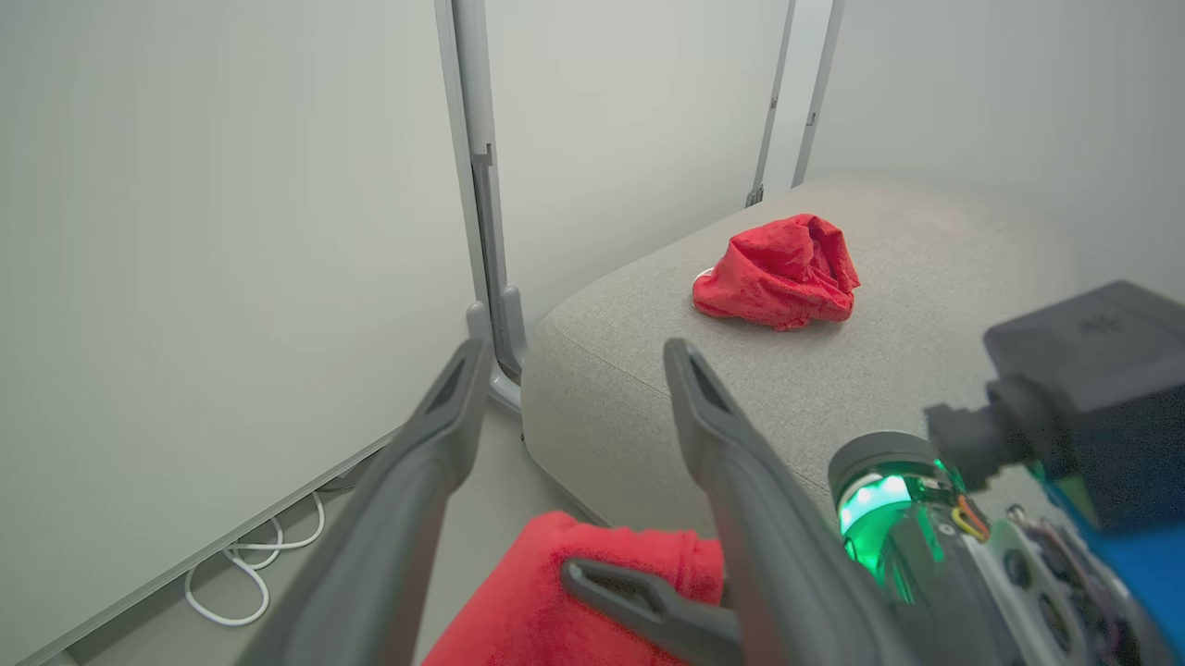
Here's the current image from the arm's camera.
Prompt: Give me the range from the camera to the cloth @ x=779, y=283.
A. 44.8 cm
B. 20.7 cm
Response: A

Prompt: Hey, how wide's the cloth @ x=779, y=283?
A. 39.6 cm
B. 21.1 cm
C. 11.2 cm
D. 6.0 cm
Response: C

